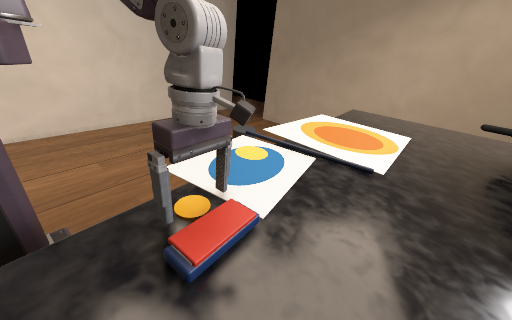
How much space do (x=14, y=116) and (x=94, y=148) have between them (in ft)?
2.456

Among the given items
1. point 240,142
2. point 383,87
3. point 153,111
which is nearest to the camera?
point 240,142

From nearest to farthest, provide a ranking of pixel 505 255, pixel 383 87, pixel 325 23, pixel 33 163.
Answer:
pixel 505 255 < pixel 33 163 < pixel 383 87 < pixel 325 23

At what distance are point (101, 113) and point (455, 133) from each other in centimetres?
336.1

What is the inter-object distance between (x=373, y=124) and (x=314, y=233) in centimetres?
102.1

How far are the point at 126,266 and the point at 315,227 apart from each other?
11.67 inches

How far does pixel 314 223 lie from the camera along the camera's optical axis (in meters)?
0.381

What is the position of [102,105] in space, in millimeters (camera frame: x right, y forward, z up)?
(-1879, 2518, 667)

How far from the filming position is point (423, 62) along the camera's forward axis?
7.573ft

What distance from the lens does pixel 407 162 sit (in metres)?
0.699

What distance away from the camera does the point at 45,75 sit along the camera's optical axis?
2.052m

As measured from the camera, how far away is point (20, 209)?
0.691 meters

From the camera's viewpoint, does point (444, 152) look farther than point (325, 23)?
No

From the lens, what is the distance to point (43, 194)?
1430 millimetres

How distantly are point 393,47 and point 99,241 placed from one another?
124.68 inches

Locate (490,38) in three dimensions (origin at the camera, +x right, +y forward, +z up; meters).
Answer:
(2.253, 1.976, 1.167)

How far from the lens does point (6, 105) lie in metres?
1.921

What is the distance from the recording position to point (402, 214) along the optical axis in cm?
43.5

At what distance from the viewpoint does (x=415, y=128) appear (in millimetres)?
1173

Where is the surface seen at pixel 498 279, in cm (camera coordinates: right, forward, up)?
(37.0, 31.4, -18.2)

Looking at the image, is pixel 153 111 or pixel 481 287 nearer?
pixel 481 287

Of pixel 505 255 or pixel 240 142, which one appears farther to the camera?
pixel 240 142

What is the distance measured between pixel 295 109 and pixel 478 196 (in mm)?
3016
